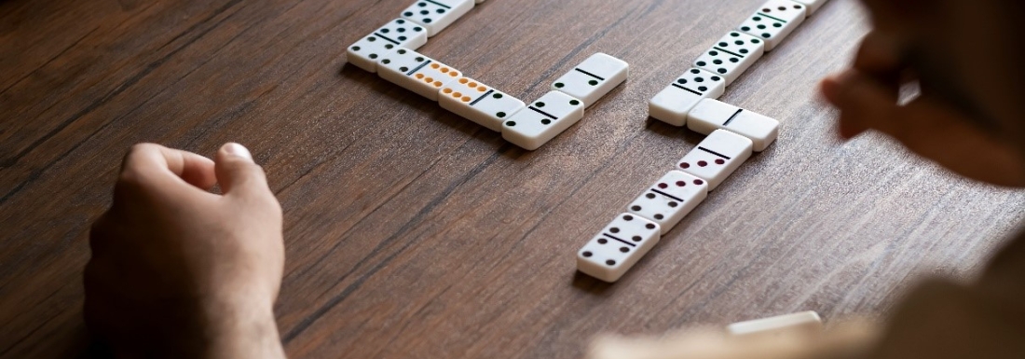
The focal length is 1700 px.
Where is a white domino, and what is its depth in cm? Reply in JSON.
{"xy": [779, 325], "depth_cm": 77.0}
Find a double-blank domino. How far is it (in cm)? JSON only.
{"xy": [733, 122], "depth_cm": 91.0}
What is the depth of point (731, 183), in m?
0.872
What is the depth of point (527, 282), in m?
0.806
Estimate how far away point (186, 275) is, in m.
0.753
